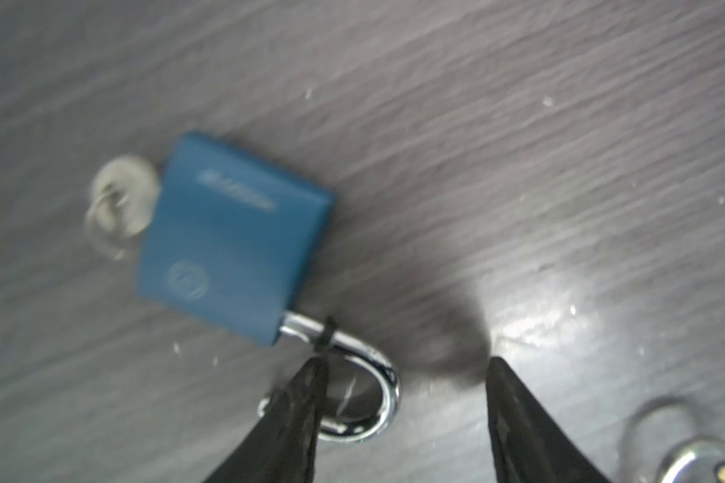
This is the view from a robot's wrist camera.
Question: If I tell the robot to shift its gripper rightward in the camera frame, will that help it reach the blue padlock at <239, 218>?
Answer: No

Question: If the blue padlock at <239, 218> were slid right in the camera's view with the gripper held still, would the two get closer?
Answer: Yes

